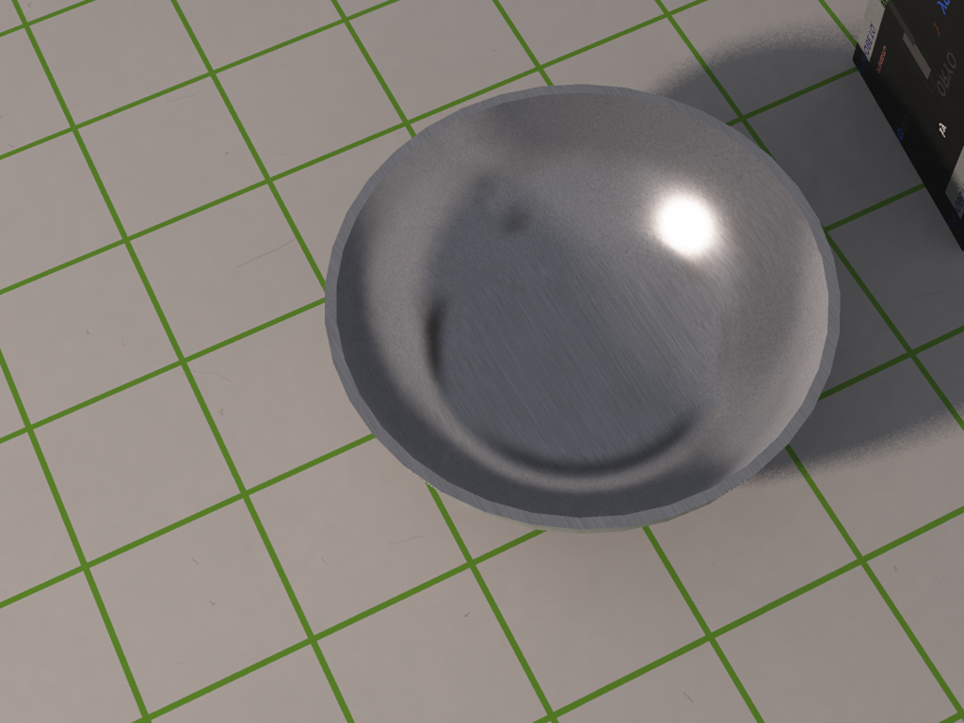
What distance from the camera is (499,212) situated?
45.7 cm

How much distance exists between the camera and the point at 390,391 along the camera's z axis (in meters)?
0.424

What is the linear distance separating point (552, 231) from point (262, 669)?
14.8 centimetres

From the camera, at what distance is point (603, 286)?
0.457 meters

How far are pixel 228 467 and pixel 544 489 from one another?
8.7cm

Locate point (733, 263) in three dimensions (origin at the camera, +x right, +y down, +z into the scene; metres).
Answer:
(0.070, -0.027, 0.445)

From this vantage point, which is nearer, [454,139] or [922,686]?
[922,686]

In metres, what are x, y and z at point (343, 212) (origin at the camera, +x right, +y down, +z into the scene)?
(-0.041, -0.044, 0.476)

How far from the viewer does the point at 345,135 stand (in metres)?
0.489

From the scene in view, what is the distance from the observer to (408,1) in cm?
51.3

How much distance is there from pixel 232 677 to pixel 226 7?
0.221m

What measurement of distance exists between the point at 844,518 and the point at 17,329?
237 millimetres

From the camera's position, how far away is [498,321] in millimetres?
452

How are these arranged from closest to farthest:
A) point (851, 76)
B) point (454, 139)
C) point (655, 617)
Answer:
point (655, 617) → point (454, 139) → point (851, 76)

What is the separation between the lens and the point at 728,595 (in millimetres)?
417

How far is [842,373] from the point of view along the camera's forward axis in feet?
1.464

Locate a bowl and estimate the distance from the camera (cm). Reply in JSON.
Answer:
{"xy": [582, 308], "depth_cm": 45.4}

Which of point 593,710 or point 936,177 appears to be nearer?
point 593,710
